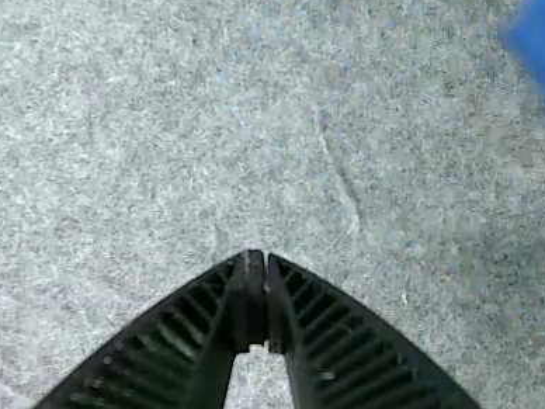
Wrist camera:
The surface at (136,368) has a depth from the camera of 0.097 metres.
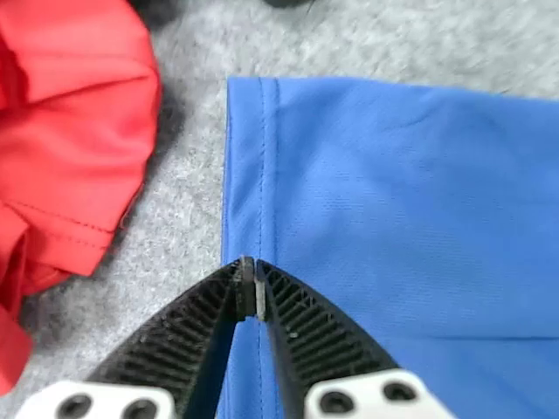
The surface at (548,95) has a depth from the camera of 0.159 metres.
